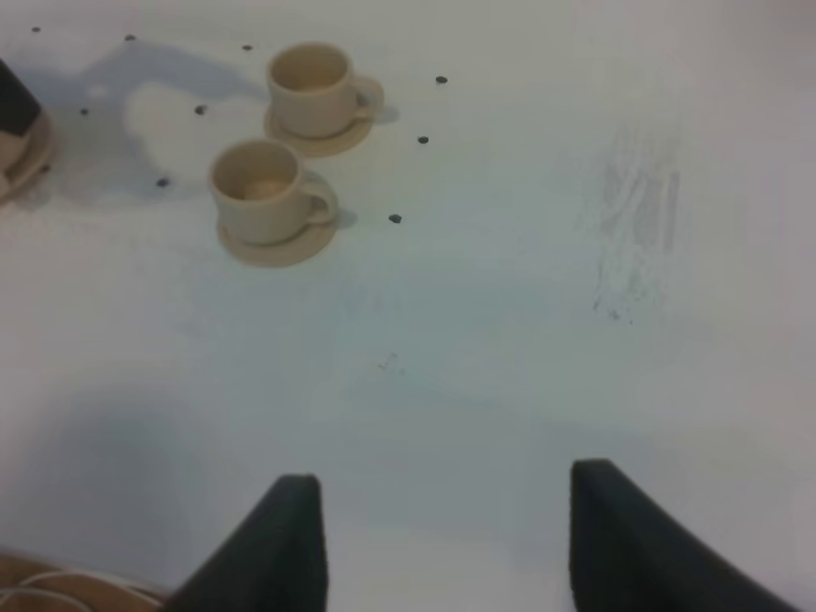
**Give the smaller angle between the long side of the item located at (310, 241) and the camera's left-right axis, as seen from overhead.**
4 deg

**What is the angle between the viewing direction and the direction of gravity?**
37 deg

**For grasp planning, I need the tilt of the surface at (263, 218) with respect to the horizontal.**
90 deg

